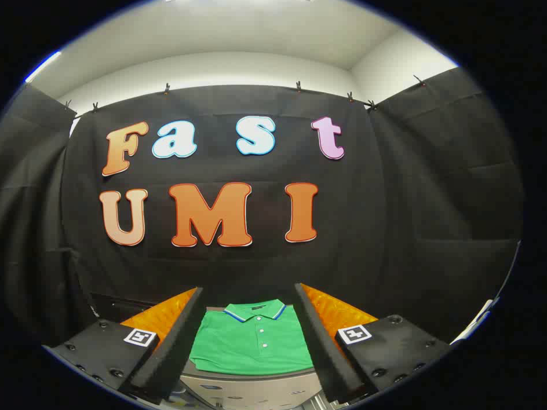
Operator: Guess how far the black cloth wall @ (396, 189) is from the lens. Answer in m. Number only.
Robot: 0.918
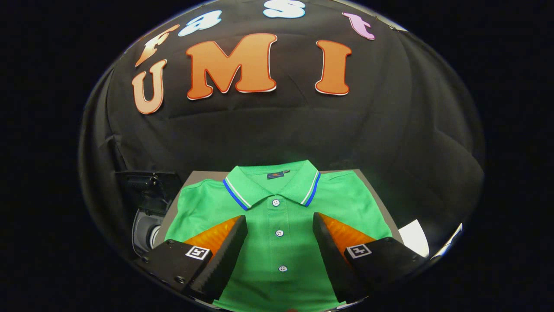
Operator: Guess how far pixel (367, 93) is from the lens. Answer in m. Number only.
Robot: 0.499
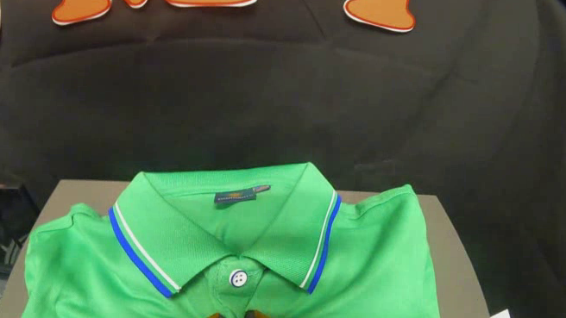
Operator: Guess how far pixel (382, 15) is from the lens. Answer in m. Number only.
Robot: 0.458
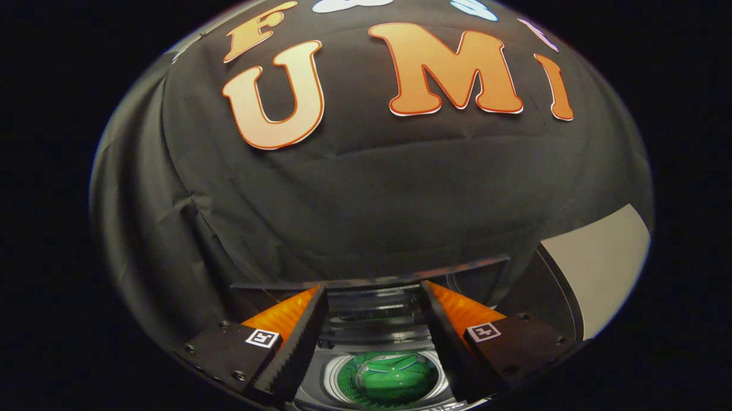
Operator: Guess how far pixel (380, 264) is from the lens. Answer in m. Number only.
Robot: 0.596
